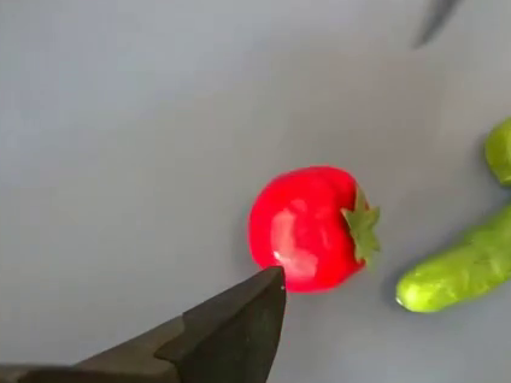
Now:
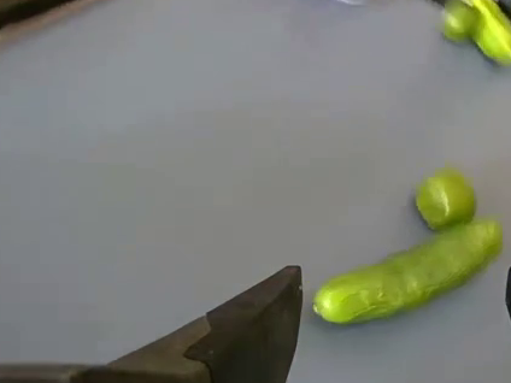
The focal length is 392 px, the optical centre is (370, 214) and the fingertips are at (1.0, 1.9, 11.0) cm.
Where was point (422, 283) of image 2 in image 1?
[506, 267]
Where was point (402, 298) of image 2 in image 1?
[487, 286]
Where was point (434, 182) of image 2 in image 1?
[509, 136]
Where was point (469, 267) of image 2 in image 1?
out of view
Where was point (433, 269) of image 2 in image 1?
out of view
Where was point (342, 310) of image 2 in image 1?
[429, 302]
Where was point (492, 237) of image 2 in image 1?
out of view
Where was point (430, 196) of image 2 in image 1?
[504, 153]
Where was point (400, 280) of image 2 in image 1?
[487, 268]
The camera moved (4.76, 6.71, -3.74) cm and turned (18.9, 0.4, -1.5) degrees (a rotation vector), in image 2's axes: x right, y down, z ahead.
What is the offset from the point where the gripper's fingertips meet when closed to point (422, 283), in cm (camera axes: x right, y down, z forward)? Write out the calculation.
Same point in image 1: (506, 267)
Lens distortion: small
Corrected for the turn = (506, 267) rotated by (-18.9, -0.4, 1.5) degrees = (514, 414)
Parallax in y = 414 - 283 = 131 px
Pixels from centre = 414 - 214 = 200 px
Depth = (focal length · move down - pixels from centre · move ahead) / parallax = (392 · 6.71 - 200 · (-3.74)) / 131 = (2630.32 - (-748)) / 131 = 3378.32 / 131 = 25.8 cm
Right of the camera = (x - centre x) · depth / focal length = (422 - 370) · 25.8 / 392 = 3.4 cm
Down from the camera = (y - centre y) · depth / focal length = (283 - 214) · 25.8 / 392 = 4.5 cm
Offset = (right, down, depth) - fingertips = (3.4, 4.5, 25.8) - (1.0, 1.9, 11.0) = (2.4, 2.6, 14.8) cm
Between the fingers? no
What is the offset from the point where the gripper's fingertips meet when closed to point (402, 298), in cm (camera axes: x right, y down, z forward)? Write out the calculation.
Same point in image 1: (487, 286)
Lens distortion: small
Corrected for the turn = (487, 286) rotated by (-18.9, -0.4, 1.5) degrees = (495, 437)
Parallax in y = 437 - 298 = 139 px
Pixels from centre = 437 - 214 = 223 px
Depth = (focal length · move down - pixels from centre · move ahead) / parallax = (392 · 6.71 - 223 · (-3.74)) / 139 = (2630.32 - (-834.02)) / 139 = 3464.34 / 139 = 24.9 cm
Right of the camera = (x - centre x) · depth / focal length = (402 - 370) · 24.9 / 392 = 2.0 cm
Down from the camera = (y - centre y) · depth / focal length = (298 - 214) · 24.9 / 392 = 5.3 cm
Offset = (right, down, depth) - fingertips = (2.0, 5.3, 24.9) - (1.0, 1.9, 11.0) = (1.0, 3.4, 13.9) cm
Between the fingers? no
